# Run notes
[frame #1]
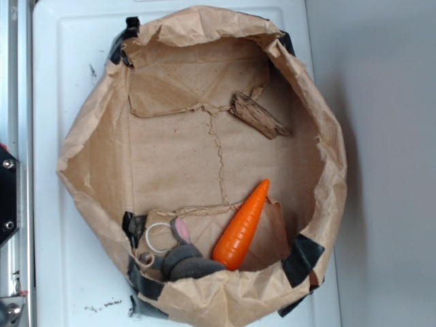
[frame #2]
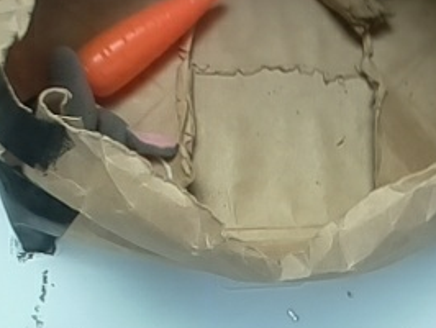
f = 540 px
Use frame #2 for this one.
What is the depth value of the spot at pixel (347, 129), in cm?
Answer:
Approximately 31.7 cm.
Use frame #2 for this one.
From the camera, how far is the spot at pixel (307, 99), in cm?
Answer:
That's 32.0 cm.
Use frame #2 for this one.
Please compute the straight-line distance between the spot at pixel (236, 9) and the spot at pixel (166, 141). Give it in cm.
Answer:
Just about 9.2 cm.
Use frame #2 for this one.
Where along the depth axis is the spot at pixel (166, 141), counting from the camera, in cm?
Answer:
I'd say 30.6 cm.
